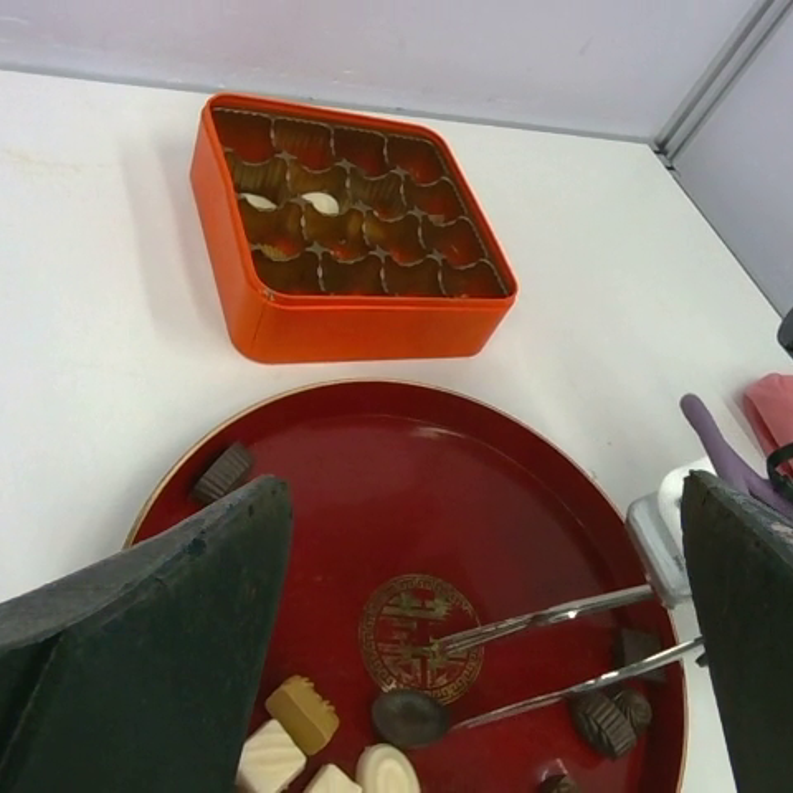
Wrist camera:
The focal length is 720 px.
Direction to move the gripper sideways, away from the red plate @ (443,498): right.
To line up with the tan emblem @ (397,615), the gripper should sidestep left.
